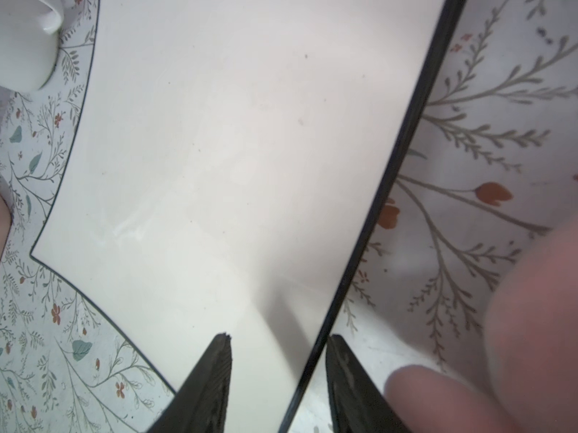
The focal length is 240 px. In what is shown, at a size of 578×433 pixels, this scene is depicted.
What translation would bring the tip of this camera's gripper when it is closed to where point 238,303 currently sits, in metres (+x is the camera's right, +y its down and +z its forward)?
(-0.021, -0.006, 0.031)

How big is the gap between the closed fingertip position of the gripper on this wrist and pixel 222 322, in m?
0.047

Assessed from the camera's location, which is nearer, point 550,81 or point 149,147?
point 550,81

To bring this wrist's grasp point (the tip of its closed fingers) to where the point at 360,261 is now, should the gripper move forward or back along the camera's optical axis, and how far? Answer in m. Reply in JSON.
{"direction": "forward", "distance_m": 0.024}

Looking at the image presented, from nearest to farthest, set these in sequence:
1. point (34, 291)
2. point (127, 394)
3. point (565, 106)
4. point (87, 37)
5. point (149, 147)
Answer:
point (565, 106) → point (149, 147) → point (127, 394) → point (87, 37) → point (34, 291)

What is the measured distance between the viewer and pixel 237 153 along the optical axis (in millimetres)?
119

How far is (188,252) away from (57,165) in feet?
0.712

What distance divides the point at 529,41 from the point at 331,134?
82 mm

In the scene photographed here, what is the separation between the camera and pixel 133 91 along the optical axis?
5.94 inches

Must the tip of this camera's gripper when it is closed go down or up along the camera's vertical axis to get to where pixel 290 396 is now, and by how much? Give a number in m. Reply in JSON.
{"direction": "down", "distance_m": 0.042}

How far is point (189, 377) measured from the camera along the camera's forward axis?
0.231 feet

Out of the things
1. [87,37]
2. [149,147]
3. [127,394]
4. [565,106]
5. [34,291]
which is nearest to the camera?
[565,106]

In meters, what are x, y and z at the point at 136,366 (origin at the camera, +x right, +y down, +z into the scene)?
(-0.116, 0.107, 0.182)

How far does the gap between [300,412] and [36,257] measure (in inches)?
11.54

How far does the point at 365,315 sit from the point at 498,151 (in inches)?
3.39

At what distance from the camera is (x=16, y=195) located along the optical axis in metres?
0.271

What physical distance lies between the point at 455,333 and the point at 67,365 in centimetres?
31.1

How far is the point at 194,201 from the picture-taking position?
0.133m

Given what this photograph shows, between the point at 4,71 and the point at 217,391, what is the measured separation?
1.131ft

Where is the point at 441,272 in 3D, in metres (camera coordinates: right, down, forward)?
(0.065, 0.022, 0.108)

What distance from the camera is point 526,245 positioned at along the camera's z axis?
9.8cm

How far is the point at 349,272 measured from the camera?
0.118m

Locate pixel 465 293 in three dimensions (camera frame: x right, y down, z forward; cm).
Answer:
(7.3, 3.0, 10.5)

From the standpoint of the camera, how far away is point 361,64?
0.103 metres

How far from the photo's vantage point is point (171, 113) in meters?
0.138

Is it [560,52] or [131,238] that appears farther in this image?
[131,238]

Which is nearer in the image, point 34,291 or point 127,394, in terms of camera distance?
point 127,394
